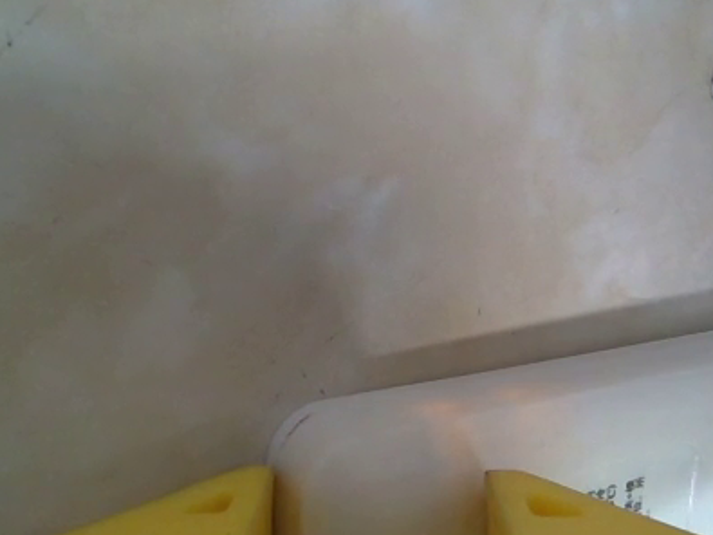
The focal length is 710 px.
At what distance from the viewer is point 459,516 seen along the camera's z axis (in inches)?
3.62

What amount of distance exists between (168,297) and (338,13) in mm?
41

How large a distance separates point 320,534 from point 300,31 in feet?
0.20

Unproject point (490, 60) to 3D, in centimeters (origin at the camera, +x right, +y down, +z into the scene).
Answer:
(2.0, -3.0, 10.2)

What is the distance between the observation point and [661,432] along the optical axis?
10.9 cm

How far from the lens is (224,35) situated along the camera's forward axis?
83mm

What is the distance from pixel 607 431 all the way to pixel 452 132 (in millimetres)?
49

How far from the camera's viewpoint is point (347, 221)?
9.6 cm

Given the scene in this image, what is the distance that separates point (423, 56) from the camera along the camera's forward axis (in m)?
0.10

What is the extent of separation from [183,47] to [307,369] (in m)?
0.04

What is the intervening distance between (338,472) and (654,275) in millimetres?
74

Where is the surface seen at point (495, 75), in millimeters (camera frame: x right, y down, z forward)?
(20, -28, 103)

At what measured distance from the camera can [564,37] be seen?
0.355ft

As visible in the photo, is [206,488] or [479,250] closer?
[206,488]

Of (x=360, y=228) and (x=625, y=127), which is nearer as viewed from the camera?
(x=360, y=228)

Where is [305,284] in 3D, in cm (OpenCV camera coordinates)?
(-0.7, 0.2, 9.4)

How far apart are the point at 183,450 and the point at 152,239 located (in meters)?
0.03

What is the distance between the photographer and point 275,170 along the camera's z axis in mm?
89

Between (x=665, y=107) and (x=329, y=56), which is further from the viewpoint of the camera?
(x=665, y=107)

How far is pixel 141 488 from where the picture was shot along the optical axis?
8.9cm

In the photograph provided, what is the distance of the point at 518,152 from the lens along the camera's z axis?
108 millimetres
